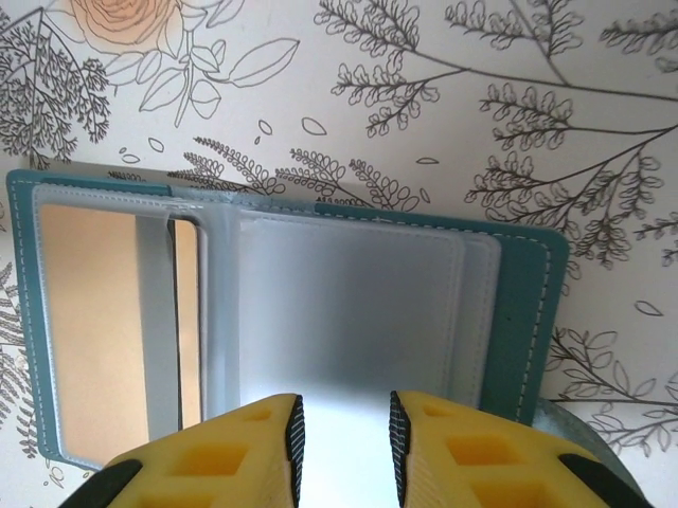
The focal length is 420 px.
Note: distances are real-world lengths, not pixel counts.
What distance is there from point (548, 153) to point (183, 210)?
0.091 m

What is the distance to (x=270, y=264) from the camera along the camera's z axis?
108mm

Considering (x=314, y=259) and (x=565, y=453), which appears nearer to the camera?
(x=565, y=453)

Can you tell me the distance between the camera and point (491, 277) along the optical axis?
94 millimetres

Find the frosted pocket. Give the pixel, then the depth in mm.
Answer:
(350, 297), 103 mm

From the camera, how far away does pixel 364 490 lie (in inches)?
4.57

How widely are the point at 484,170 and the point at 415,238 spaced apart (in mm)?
22

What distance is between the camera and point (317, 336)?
0.354 ft

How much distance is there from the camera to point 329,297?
0.344ft

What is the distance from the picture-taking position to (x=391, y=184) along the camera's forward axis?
101mm

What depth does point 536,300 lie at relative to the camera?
94mm

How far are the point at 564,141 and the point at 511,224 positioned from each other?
0.068 ft

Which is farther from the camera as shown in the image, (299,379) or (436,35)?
(299,379)

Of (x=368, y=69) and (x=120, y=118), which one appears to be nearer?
(x=368, y=69)

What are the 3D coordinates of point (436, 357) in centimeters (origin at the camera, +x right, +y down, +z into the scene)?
(2.3, 2.5, 10.1)

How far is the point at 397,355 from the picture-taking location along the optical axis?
103 mm

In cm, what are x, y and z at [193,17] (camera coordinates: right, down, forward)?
(-3.8, -6.1, 10.6)

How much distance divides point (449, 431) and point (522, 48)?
78mm
